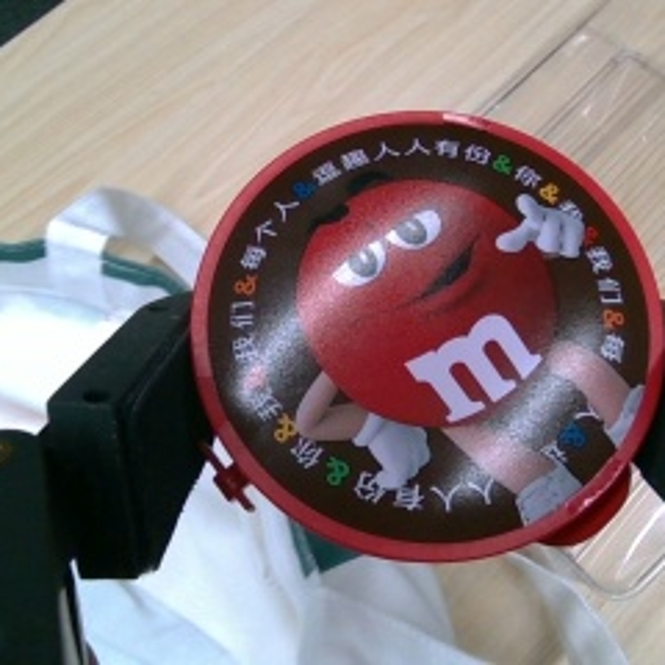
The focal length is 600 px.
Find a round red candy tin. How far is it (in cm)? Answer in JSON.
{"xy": [428, 331], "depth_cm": 8.8}
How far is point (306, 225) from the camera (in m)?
0.091
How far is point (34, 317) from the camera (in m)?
0.260
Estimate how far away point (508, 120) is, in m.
0.337
